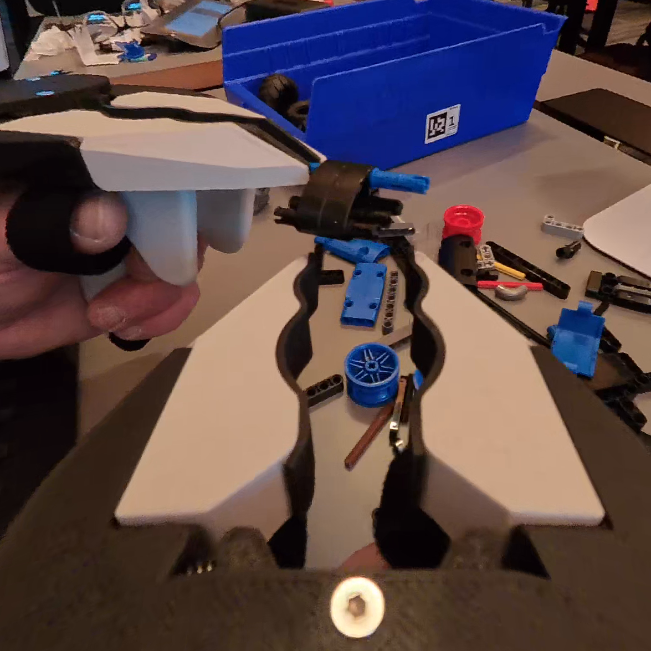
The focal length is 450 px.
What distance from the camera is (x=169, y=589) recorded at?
0.054 metres

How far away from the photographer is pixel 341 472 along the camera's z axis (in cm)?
22.6

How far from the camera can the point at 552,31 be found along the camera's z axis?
0.399 m

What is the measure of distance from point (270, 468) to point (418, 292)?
0.212 ft

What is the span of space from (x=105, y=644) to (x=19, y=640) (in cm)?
1.2

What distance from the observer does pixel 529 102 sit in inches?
17.88

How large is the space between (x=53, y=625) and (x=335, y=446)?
0.186 meters

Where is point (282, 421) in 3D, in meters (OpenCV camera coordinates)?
(-0.007, 0.016, 0.078)

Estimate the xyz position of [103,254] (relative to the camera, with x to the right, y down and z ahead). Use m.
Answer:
(-0.076, -0.025, 0.162)

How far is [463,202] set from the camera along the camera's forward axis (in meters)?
0.377

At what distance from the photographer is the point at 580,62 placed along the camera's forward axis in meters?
0.591

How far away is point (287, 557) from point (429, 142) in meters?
0.383

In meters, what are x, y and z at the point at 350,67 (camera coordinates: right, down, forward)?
(0.035, -0.321, 0.535)

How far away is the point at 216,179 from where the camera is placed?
13.1 cm

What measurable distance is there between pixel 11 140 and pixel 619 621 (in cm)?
17.2

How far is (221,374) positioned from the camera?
3.48 inches

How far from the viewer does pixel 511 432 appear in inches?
2.90
